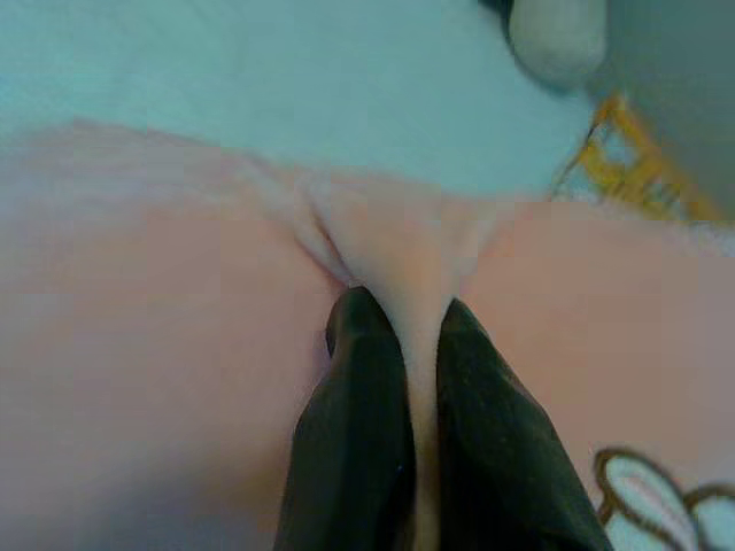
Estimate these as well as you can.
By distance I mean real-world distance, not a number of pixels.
point (245, 39) / point (377, 241) distance - 443 millimetres
point (24, 68) to point (254, 246) straight line - 319 millimetres
depth diff point (245, 39) - point (24, 68) - 135 millimetres
direct distance point (250, 226)–point (496, 361) - 78 millimetres
point (377, 241) depth beyond point (441, 512) - 32 millimetres
depth of point (254, 246) - 118 millimetres
